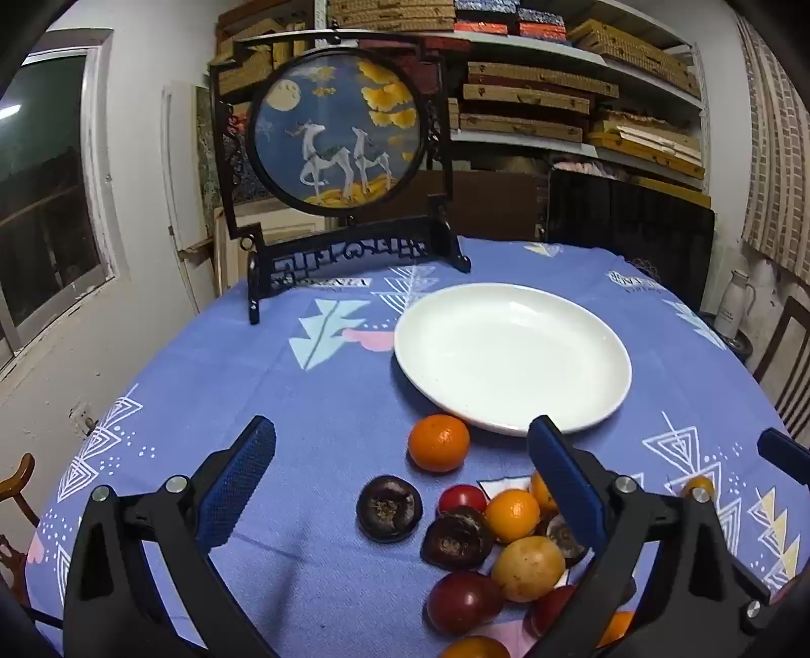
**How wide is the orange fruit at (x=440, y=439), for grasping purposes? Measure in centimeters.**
4.3

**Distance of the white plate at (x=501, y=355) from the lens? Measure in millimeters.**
327

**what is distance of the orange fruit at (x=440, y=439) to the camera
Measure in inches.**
8.1

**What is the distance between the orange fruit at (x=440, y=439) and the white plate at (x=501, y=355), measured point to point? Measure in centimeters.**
15.5

